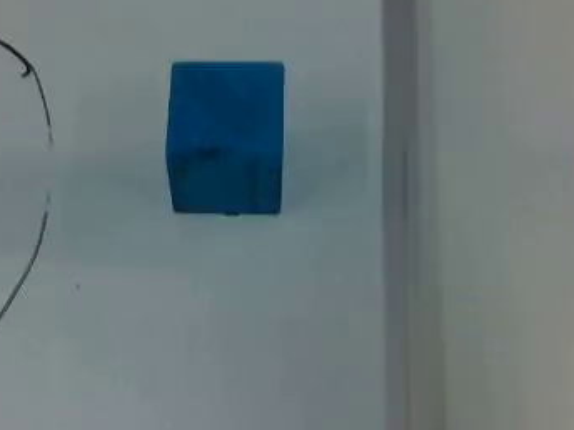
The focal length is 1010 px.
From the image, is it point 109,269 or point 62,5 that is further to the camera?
point 62,5

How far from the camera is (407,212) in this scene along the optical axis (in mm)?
462

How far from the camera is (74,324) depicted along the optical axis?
0.43 meters

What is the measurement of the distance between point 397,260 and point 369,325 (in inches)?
1.37

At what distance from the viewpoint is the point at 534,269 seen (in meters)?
0.45

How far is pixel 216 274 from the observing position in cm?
44.4

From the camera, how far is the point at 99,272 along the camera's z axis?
0.45 meters

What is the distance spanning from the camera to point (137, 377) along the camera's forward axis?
1.371ft

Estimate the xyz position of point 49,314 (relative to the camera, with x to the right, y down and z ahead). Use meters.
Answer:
(-0.103, 0.043, 0.434)

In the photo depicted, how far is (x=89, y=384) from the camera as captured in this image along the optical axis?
417mm

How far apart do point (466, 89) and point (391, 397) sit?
0.548ft

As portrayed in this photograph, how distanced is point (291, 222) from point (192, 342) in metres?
0.07

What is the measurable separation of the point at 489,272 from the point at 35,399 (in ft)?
0.66

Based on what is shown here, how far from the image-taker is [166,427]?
0.41 metres

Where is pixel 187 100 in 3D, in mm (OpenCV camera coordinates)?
(-42, -48, 430)

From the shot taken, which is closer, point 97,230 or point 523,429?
point 523,429

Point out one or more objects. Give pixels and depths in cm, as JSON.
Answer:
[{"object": "blue cube", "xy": [227, 139], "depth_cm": 42.0}, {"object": "circle", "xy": [47, 190], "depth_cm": 46.8}]

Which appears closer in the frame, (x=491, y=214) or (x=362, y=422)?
(x=362, y=422)
